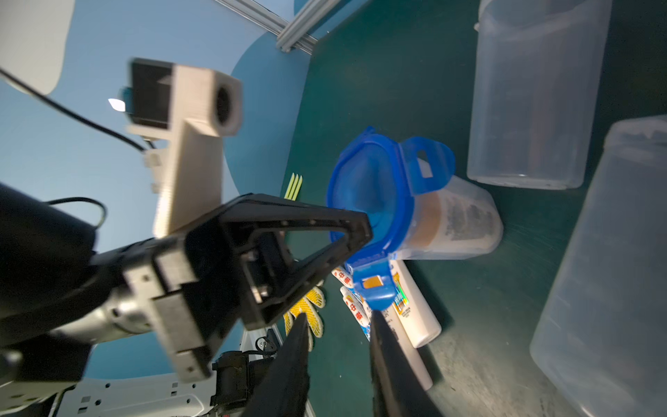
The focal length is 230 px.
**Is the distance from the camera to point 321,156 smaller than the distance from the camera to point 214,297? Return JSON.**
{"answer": false}

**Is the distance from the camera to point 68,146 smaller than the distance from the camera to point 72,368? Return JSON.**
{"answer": false}

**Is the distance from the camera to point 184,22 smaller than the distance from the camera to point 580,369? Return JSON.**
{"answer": false}

